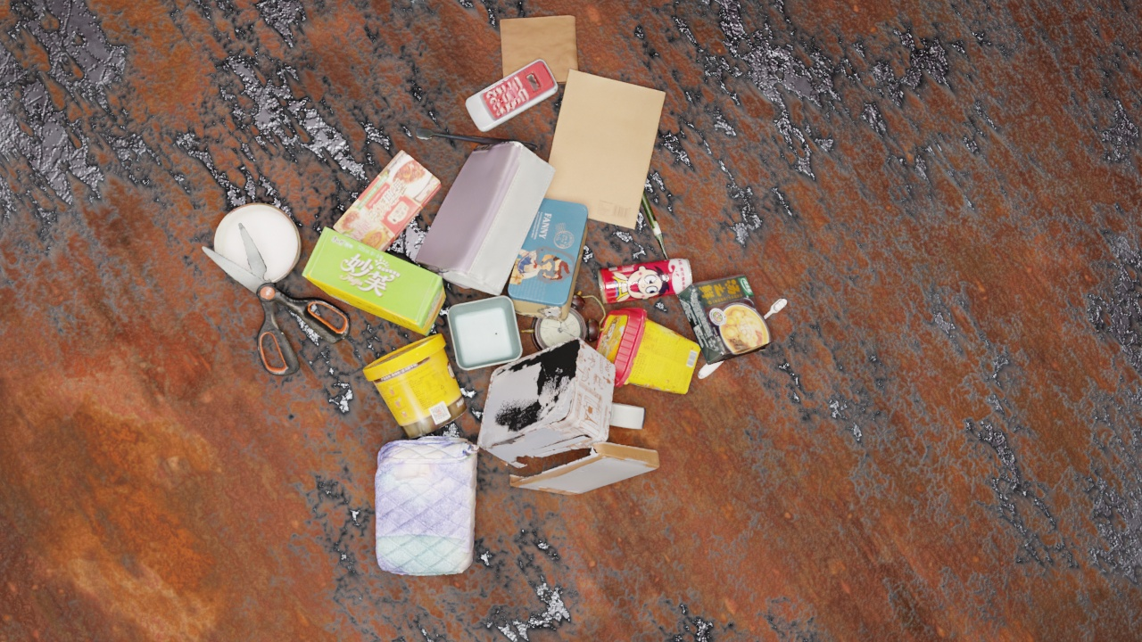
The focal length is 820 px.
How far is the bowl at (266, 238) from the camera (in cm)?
114.7
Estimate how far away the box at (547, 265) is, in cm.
116.6
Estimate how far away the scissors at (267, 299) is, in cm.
111.9
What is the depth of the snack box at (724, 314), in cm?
118.6
